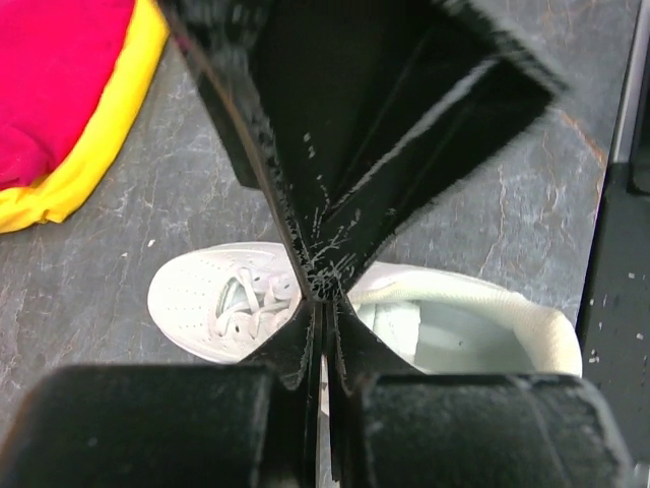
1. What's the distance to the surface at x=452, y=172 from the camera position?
0.091 metres.
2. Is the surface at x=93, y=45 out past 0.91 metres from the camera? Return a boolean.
False
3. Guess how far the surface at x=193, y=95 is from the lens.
0.412 metres.
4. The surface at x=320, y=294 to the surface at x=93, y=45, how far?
0.442 metres.
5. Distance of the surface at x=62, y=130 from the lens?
0.387 metres.
